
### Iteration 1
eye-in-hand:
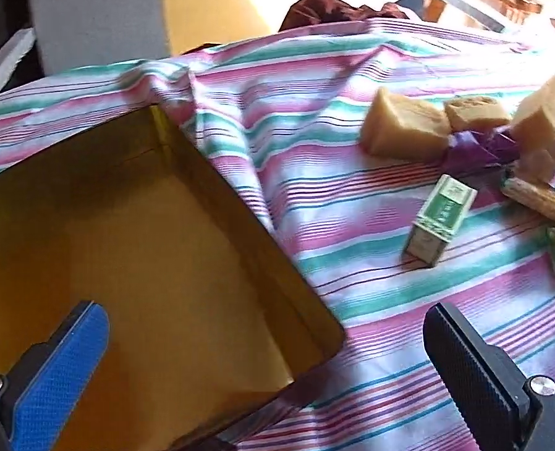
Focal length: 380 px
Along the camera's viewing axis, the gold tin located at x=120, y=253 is 28.7 cm out.
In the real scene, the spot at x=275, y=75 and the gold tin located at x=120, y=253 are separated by 29.7 cm, point to point.

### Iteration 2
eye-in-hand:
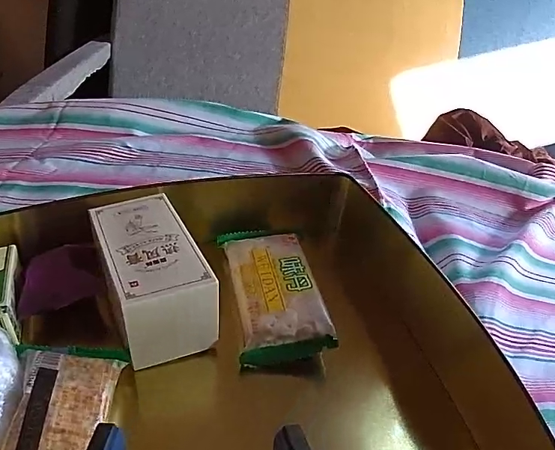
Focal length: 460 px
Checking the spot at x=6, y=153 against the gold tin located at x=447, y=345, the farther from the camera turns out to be the spot at x=6, y=153.

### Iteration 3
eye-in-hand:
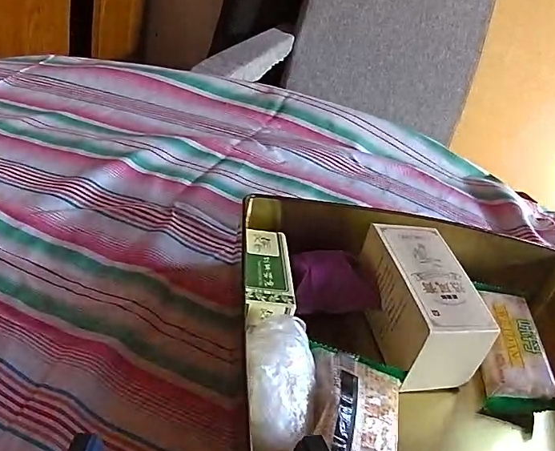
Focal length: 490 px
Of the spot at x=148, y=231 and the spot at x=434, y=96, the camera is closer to the spot at x=148, y=231.
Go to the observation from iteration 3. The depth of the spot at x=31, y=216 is 33.0 cm.

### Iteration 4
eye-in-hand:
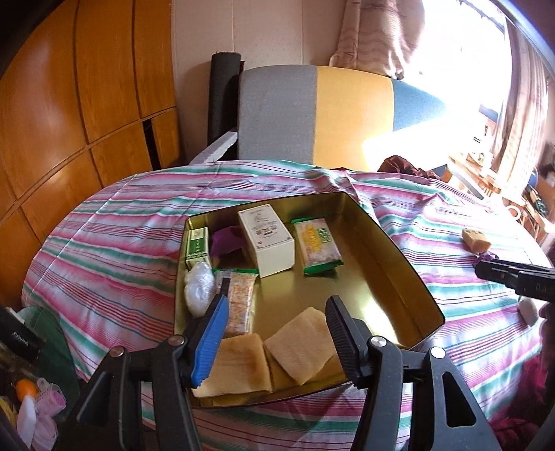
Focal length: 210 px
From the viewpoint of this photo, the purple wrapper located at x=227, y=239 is 30.7 cm away.
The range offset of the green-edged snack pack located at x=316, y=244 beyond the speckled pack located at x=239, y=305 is 7.9 cm.
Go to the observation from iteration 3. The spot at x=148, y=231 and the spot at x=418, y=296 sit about 19.1 cm from each other.
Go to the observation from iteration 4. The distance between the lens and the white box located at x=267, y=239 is 27.2 cm.
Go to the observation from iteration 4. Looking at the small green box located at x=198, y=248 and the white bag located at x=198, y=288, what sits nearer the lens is the white bag.
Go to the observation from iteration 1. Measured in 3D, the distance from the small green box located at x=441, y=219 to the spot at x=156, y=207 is 23.3 cm.
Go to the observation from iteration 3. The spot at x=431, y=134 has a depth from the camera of 100.0 cm.
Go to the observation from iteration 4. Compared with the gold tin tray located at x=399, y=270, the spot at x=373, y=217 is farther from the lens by 11.7 cm.
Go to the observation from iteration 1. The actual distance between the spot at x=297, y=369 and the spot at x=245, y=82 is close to 35.5 cm.
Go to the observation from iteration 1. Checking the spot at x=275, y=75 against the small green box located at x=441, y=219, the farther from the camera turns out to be the spot at x=275, y=75.
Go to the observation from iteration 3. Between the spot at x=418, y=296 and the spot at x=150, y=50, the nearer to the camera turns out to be the spot at x=418, y=296.
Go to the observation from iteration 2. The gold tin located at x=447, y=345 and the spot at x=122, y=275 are 19.1 cm apart.
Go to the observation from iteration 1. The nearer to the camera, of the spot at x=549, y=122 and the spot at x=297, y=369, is the spot at x=297, y=369.
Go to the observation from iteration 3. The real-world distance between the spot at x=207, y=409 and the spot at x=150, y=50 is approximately 135.9 cm.
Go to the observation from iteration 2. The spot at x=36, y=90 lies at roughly 66.0 cm from the camera.
